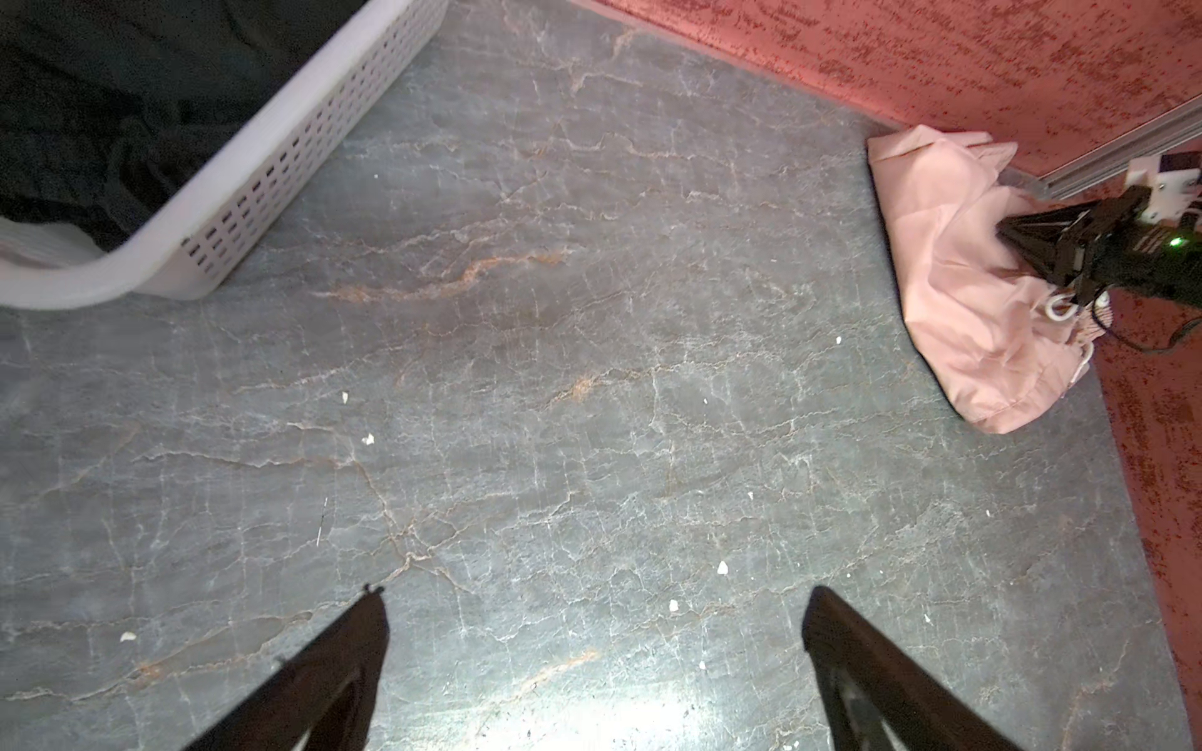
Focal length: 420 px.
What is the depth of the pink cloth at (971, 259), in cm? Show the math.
Actual size ≈ 30.8 cm
Edge pixels: (914, 128), (1039, 414)
Size in the image = sqrt((1039 - 914)^2 + (414 - 128)^2) = 312 px
Depth = focal length * actual size / size in the image = 420 * 30.8 / 312 = 41.5 cm
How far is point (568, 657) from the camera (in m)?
0.277
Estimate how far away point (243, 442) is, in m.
0.245
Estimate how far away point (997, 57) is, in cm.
47.9
